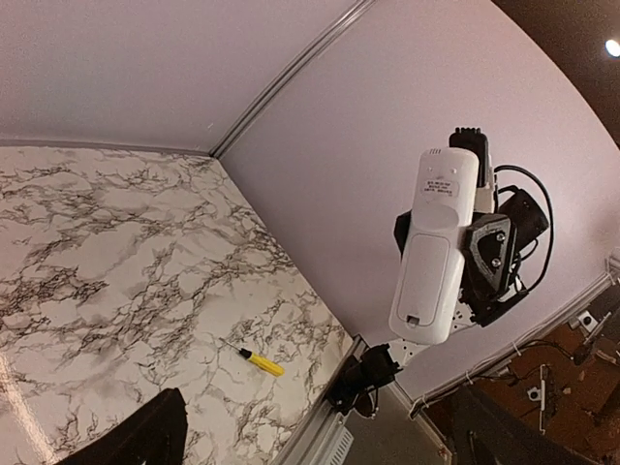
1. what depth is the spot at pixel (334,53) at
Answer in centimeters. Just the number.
85.2
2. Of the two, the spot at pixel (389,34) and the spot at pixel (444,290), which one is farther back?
spot at pixel (389,34)
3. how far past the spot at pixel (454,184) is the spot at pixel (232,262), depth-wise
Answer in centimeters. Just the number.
51.7
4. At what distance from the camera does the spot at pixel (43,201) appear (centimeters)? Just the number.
41.2
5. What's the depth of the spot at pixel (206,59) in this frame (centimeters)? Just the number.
65.4
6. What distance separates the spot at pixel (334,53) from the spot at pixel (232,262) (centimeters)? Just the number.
65.3
